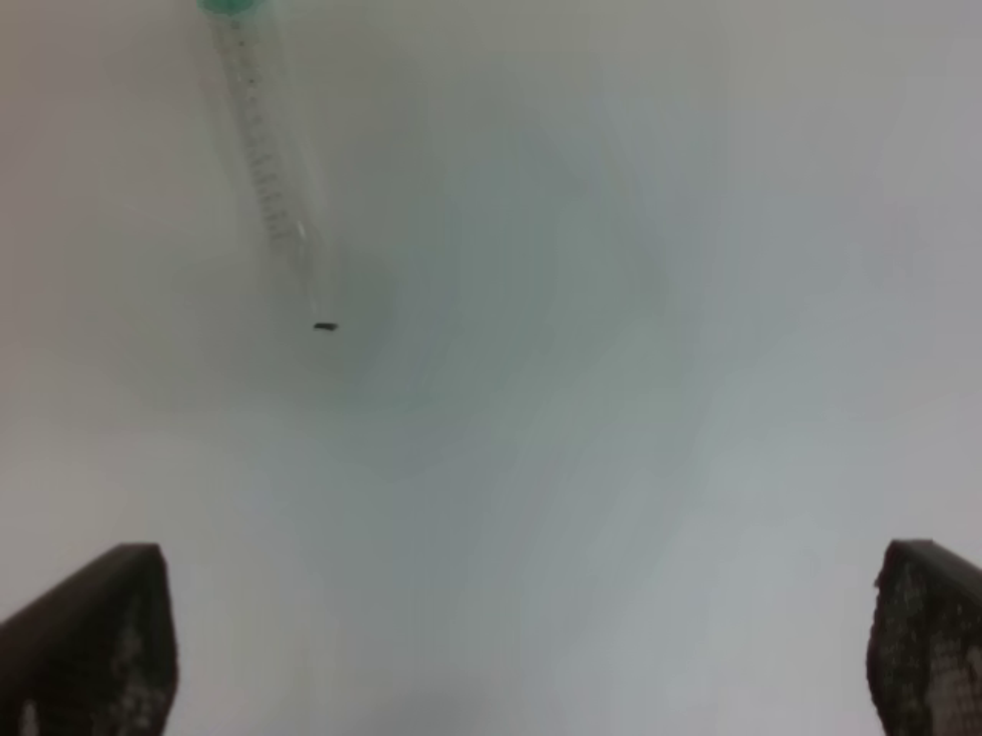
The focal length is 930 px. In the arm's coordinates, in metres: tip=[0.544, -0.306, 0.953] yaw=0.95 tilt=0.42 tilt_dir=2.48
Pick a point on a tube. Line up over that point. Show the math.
Tube: at (264, 146)
Going straight down, the gripper lands at: (469, 468)
Offset right in the image ≈ -0.071 m
Offset up in the image ≈ 0.114 m
Image right, in the arm's axes = (cos(yaw), sin(yaw)) = (cos(0.95), sin(0.95)) = (0.582, 0.813)
Image up, in the arm's axes = (-sin(yaw), cos(yaw)) = (-0.813, 0.582)
Move = offset right × image right + offset up × image up = -0.071 × (0.582, 0.813) + 0.114 × (-0.813, 0.582) = (-0.134, 0.009) m
Goal = tip + move = (0.544, -0.306) + (-0.134, 0.009) = (0.410, -0.297) m
Distance to move = √((-0.134)² + 0.009²) = 0.134 m
Already lined up (within 0.02 m)? 0.134 ≥ 0.02, so no
